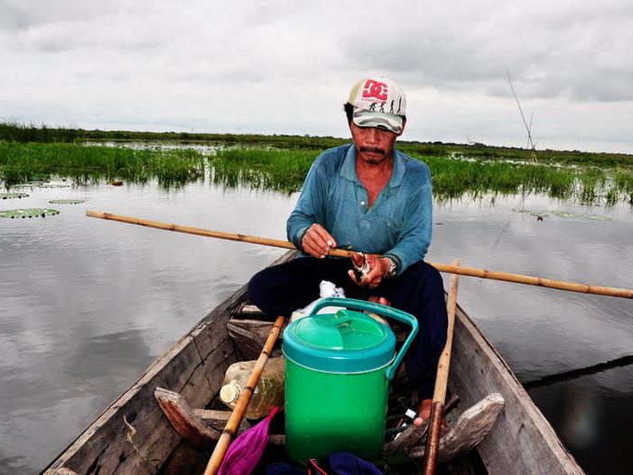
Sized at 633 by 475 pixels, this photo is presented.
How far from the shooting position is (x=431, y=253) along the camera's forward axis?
679cm

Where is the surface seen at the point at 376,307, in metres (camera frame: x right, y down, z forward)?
(0.26, 0.30, 1.88)

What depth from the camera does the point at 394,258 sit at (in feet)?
7.61

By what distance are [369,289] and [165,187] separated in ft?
34.1

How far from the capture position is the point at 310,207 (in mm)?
2781

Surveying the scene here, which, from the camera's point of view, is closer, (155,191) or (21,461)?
(21,461)

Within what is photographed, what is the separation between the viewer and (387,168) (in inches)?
110

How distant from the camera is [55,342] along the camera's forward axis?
12.4 feet

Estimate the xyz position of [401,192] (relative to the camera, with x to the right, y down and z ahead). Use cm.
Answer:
(54, -28, 272)

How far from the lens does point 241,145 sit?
35715 millimetres

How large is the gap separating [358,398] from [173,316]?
3261mm

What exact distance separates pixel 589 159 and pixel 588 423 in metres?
44.7

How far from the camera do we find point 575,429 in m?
3.03

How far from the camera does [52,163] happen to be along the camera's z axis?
13.2 metres

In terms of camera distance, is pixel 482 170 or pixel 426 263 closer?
pixel 426 263

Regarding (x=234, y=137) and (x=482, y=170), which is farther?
(x=234, y=137)

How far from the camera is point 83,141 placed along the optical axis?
26925 millimetres

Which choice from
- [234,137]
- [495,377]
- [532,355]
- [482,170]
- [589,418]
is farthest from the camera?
[234,137]

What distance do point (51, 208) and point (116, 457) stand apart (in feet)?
25.7

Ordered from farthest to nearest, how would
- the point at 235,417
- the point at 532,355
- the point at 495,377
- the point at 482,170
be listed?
the point at 482,170
the point at 532,355
the point at 495,377
the point at 235,417

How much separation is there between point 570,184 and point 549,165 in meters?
8.76

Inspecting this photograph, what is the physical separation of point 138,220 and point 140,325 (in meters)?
1.35

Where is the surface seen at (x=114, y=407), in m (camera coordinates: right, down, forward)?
(-0.78, 0.66, 1.72)
